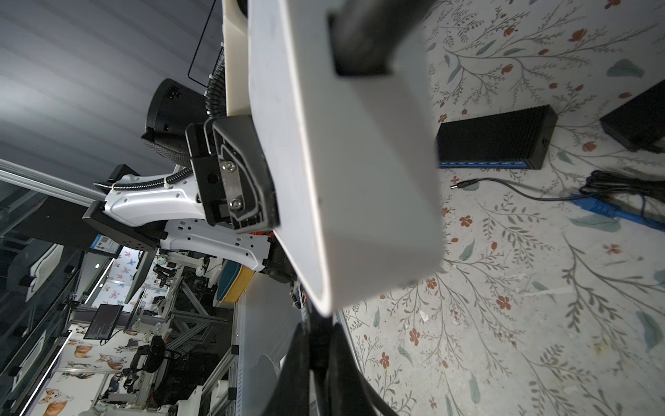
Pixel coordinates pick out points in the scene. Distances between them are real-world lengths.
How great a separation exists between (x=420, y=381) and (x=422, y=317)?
7.3 centimetres

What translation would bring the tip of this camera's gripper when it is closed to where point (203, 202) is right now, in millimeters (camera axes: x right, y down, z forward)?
(-75, -51, 56)

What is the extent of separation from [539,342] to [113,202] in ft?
1.81

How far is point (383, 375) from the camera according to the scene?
0.35 metres

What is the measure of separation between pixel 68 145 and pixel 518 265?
953 millimetres

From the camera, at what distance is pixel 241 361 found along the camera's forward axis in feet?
2.48

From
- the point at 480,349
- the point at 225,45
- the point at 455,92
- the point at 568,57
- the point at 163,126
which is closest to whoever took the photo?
the point at 225,45

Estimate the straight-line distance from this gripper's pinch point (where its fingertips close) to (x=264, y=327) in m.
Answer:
0.71

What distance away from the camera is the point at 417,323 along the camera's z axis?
1.098 feet

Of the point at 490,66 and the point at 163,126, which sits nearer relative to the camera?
the point at 163,126

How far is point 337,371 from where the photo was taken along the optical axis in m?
0.07

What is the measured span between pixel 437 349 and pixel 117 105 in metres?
0.82

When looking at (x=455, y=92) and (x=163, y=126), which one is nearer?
(x=163, y=126)

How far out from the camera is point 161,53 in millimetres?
547

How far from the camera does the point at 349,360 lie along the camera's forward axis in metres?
0.07

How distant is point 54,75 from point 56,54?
43mm

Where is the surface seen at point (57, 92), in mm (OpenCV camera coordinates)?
(-609, -240, 539)

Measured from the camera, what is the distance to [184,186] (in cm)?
31.8

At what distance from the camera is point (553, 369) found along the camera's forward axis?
0.22 metres

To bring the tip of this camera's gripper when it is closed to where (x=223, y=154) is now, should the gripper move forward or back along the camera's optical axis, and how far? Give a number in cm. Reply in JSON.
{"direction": "forward", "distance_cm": 3.2}

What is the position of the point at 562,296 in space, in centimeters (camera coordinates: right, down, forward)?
(23.7, 8.6, 22.8)

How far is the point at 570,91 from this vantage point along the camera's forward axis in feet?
0.93

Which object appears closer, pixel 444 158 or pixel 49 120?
pixel 444 158

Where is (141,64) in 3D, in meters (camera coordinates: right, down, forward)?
(-0.422, -0.305, 0.549)

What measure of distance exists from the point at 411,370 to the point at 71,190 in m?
0.91

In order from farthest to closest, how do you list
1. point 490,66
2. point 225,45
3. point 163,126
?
point 490,66 → point 163,126 → point 225,45

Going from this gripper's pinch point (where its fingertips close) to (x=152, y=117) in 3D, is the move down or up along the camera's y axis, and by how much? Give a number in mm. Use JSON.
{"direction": "up", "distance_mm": 121}
